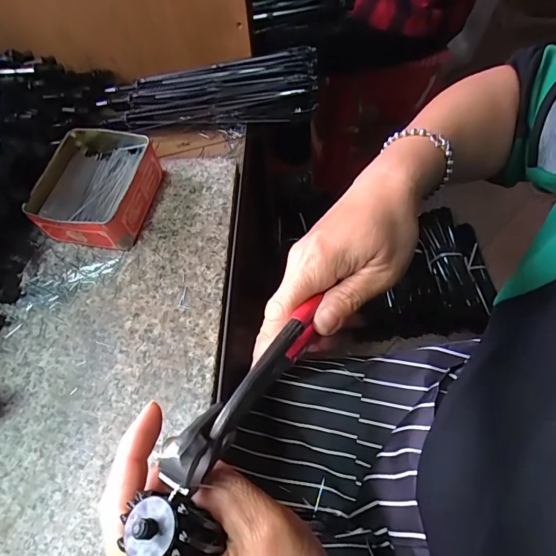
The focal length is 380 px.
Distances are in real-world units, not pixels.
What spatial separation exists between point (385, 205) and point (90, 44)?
51.6cm

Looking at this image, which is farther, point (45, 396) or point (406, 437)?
point (406, 437)

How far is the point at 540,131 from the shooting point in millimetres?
287

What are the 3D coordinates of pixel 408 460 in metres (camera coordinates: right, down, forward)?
(0.127, 0.176, 0.370)

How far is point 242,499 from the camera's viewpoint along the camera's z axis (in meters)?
0.152

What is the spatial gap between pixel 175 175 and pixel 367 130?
35.40 inches

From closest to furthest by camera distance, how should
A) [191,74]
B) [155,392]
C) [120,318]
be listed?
[155,392] < [120,318] < [191,74]

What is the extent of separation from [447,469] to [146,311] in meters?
0.297

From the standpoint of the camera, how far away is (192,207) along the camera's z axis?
1.387 ft

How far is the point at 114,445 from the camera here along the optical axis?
31.1cm

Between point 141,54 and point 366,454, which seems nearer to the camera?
point 366,454

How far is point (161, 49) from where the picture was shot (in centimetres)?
52.8

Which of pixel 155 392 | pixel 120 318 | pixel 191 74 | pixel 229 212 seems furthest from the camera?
pixel 191 74

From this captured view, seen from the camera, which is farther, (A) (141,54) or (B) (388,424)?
(A) (141,54)

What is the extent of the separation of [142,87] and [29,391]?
41.5cm

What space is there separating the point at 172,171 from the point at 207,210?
0.254ft

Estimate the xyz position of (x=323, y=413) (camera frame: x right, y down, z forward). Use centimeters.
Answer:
(5.7, 16.8, 47.6)

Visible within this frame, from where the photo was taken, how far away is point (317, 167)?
4.570ft

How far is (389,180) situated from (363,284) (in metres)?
0.074

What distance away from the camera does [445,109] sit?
30.4 centimetres

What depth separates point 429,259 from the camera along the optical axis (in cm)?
110.5

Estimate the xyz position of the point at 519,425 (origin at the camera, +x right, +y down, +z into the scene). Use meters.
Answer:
(0.153, 0.094, 0.242)

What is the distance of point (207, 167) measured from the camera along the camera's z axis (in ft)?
1.472
